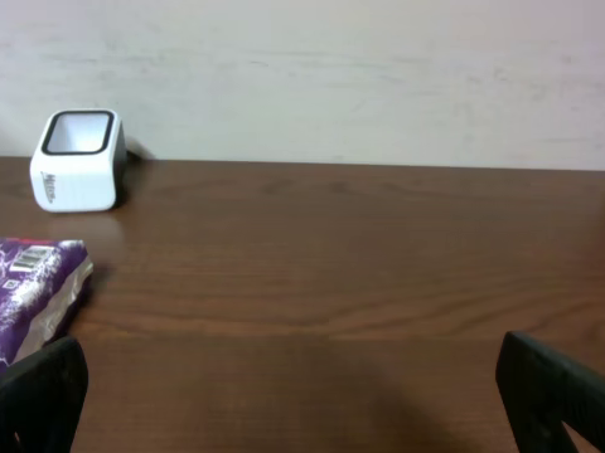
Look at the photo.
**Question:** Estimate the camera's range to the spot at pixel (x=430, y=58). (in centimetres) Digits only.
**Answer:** 55.0

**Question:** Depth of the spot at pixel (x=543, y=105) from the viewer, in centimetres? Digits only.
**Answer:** 59.2

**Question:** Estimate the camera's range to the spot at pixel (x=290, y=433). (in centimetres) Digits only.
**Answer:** 25.1

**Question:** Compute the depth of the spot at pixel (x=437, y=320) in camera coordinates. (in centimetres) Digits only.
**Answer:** 34.4

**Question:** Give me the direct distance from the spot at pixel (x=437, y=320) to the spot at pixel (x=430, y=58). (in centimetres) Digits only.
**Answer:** 37.1

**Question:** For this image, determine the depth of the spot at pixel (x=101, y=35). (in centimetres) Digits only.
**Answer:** 50.9

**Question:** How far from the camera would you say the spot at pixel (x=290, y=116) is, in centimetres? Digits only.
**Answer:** 57.8

